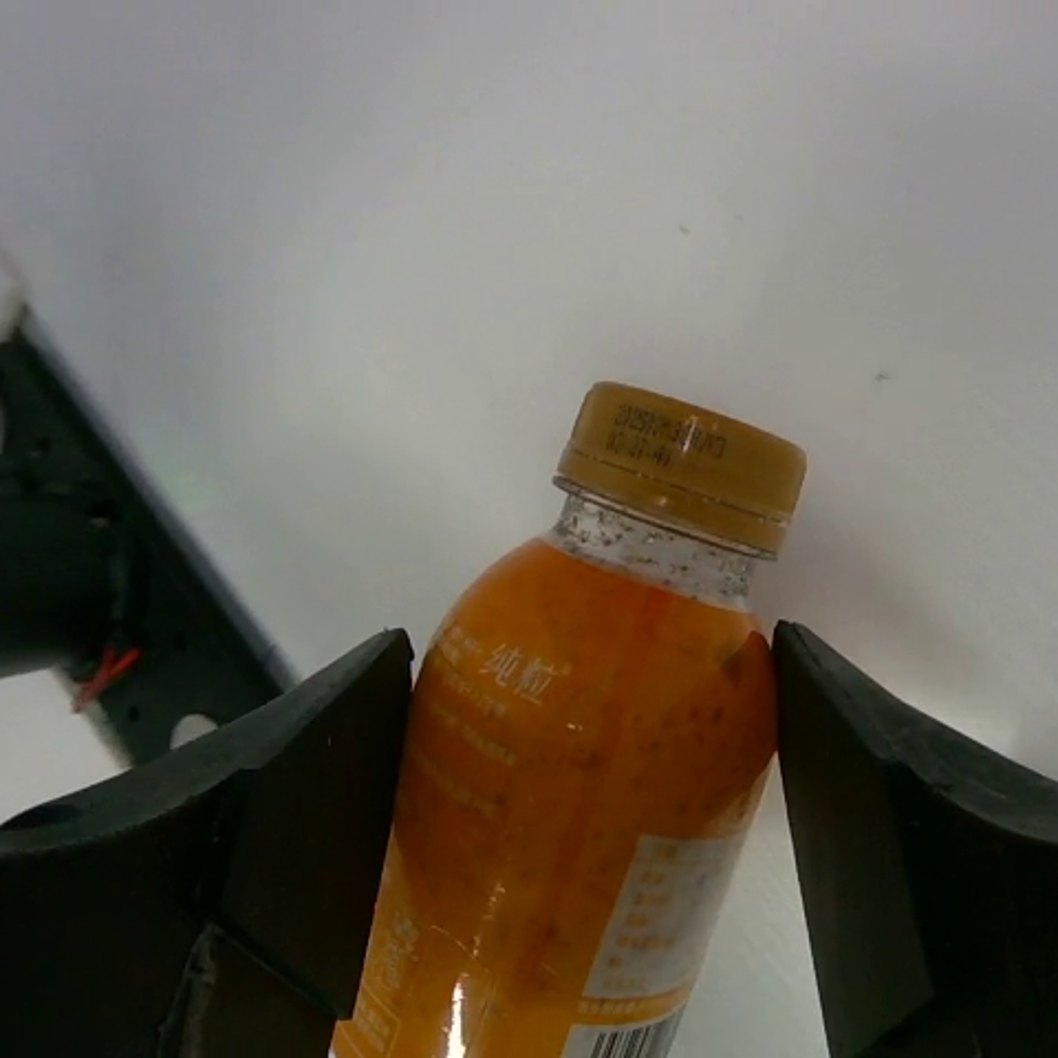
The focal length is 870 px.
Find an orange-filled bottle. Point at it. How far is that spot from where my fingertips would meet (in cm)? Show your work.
Where the fingertips would meet: at (592, 648), depth ≈ 14.9 cm
Orange-filled bottle: at (591, 743), depth ≈ 11.8 cm
Forward = object depth − fingertip depth = 11.8 − 14.9 = -3.1 cm
Right of the fingertips ≈ 0.1 cm
Down from the fingertips ≈ 0.9 cm
Total distance = √(forward² + right² + down²) = √((-3.1)² + 0.1² + 0.9²) = 3.2 cm
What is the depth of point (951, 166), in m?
0.18
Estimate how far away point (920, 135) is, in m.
0.18
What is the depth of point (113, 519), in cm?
29.7
